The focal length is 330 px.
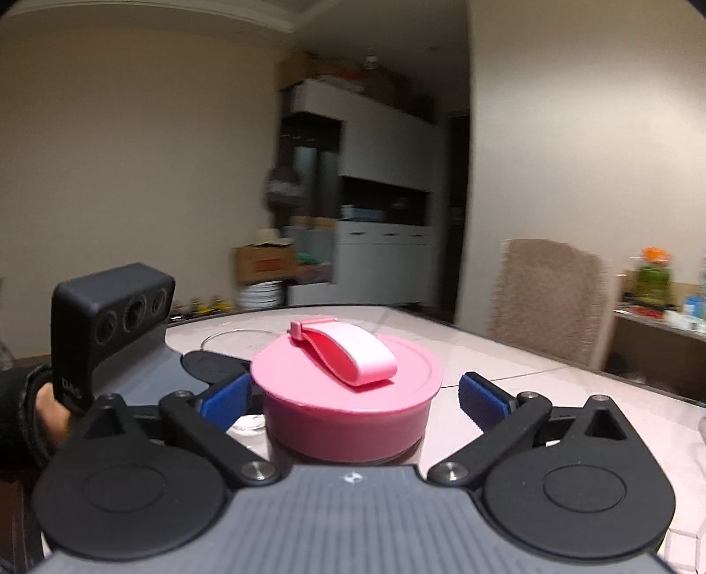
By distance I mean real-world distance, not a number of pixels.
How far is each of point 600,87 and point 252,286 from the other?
2.284 meters

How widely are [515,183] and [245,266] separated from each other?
5.554 ft

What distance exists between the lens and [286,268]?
7.561ft

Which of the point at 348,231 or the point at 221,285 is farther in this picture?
the point at 348,231

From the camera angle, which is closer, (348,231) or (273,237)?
(273,237)

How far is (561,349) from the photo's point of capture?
1.024 meters

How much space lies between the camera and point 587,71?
85.9cm

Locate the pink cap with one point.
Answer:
(349, 398)

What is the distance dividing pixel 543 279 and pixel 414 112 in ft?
7.990

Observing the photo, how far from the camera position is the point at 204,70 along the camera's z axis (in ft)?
5.881

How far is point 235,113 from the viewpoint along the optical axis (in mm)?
2055

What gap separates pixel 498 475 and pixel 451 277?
330.8 cm

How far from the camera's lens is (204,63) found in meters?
1.774

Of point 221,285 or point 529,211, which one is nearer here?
point 529,211

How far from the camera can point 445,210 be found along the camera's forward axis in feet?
10.344

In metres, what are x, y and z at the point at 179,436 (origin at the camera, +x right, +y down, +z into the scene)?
(-0.046, 0.036, 0.072)

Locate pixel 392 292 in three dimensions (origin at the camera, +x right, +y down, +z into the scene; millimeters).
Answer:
(343, -47, 3009)

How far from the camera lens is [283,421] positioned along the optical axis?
0.104 m
